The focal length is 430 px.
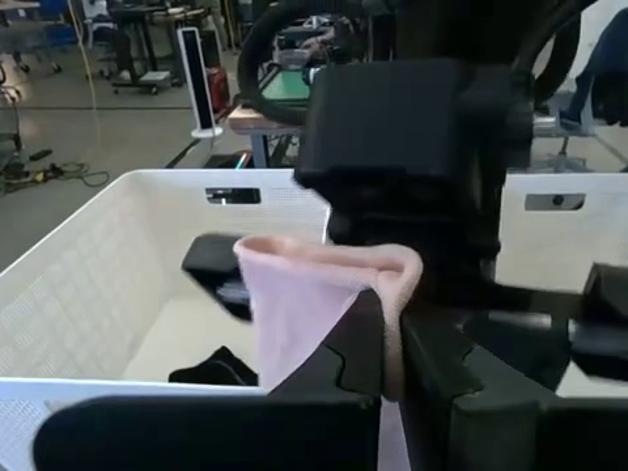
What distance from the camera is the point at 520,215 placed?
21.60 inches

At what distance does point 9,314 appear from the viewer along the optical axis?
1.383 feet

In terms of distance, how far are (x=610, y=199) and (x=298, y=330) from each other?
56.2cm

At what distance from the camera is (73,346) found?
0.50m

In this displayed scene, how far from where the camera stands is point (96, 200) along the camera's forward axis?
544mm

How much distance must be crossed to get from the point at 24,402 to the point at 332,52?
1.43 metres

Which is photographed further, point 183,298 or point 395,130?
point 183,298

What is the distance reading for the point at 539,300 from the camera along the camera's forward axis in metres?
0.14

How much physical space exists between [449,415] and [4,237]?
3.25m

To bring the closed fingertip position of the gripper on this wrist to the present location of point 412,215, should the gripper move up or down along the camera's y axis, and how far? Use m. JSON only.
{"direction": "up", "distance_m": 0.027}

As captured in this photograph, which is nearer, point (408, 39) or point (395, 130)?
point (395, 130)

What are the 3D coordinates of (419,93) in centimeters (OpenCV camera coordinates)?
(2.7, -3.7, 10.8)

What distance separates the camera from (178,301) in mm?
690

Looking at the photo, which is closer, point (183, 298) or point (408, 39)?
point (408, 39)

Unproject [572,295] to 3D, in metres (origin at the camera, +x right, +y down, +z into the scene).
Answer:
(0.088, 0.020, 0.137)

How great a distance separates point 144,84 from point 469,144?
572.0 cm

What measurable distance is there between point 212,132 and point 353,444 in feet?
12.63

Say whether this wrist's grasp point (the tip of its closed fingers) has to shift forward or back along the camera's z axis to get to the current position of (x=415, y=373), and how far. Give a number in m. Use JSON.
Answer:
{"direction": "back", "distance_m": 0.032}

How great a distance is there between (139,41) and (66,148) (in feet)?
7.11

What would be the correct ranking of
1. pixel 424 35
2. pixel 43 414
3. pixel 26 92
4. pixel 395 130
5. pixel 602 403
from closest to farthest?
1. pixel 602 403
2. pixel 395 130
3. pixel 424 35
4. pixel 43 414
5. pixel 26 92

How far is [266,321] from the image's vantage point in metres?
0.14

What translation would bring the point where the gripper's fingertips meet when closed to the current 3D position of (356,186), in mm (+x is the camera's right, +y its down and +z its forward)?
(-7, -34, 12)

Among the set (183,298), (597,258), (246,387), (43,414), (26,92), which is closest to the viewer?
(246,387)

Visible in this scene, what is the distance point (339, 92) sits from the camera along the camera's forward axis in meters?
0.12

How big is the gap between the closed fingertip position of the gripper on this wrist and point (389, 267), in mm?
12

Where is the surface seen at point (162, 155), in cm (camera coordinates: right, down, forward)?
(-123.0, -66.0, 358.7)

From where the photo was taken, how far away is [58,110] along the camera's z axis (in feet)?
15.82
